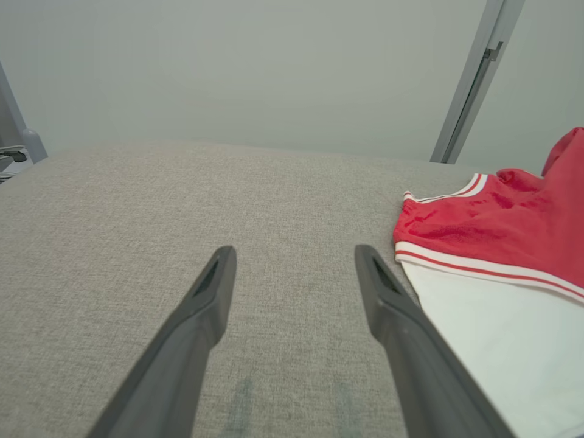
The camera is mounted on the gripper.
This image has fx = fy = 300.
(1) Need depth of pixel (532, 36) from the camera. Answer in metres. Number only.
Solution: 0.542
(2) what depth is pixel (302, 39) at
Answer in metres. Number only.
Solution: 0.575
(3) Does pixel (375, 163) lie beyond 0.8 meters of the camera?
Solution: nope
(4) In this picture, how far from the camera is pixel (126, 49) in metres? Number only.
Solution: 0.603
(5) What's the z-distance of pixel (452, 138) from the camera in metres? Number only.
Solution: 0.668
